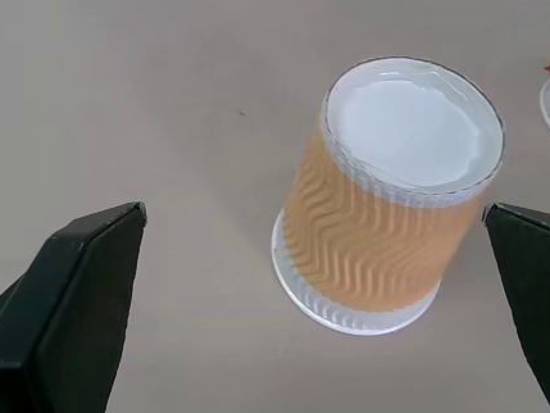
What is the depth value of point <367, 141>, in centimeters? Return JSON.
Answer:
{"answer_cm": 14.2}
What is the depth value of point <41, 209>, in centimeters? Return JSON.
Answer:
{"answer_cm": 21.7}
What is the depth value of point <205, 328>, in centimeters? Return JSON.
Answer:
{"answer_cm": 19.5}
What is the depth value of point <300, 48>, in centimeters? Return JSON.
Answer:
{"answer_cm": 27.8}
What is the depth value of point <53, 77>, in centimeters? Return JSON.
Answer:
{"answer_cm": 25.6}
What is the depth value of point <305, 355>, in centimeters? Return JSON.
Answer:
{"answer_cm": 19.2}
